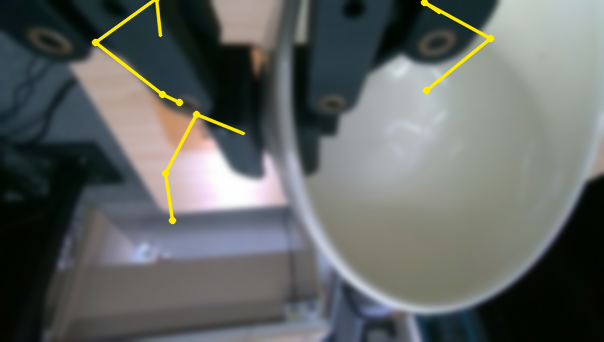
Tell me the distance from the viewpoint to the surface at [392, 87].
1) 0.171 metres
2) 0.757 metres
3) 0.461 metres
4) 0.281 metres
1)
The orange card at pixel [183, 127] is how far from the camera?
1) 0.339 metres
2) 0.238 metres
1)
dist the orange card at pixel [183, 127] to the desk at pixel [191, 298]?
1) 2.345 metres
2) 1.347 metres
2)
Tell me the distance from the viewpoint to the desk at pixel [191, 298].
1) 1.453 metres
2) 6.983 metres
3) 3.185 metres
1)
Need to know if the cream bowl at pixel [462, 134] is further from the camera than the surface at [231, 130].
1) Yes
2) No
1)
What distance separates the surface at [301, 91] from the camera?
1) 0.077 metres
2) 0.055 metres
1)
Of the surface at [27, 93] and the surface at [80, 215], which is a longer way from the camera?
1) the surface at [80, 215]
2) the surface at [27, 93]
1)
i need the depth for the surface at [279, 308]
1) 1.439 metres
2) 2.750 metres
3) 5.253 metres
1)
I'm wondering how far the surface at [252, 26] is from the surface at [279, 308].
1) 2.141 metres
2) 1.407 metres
2)
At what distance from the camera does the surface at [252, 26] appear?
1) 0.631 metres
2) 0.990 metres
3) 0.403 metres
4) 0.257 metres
4)
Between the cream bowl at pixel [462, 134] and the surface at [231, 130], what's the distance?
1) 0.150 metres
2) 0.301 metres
1)
